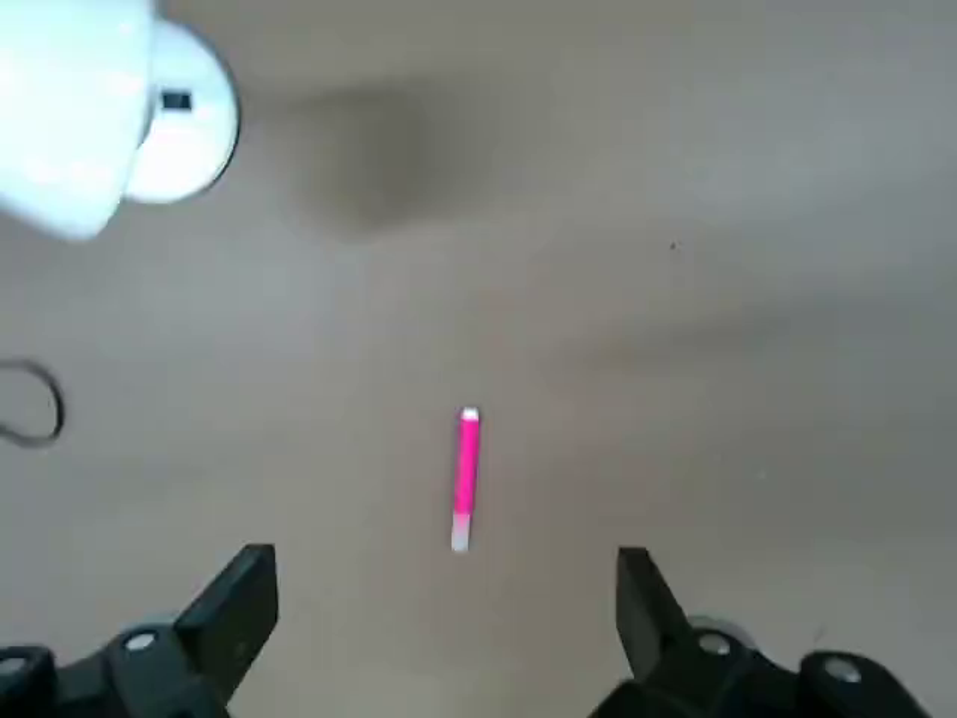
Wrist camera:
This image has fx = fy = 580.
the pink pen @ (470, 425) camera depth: 20.1 inches
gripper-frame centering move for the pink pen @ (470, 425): 0.3 inches to the left and 1.8 inches down
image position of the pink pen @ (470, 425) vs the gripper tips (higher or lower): higher
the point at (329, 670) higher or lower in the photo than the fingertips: lower
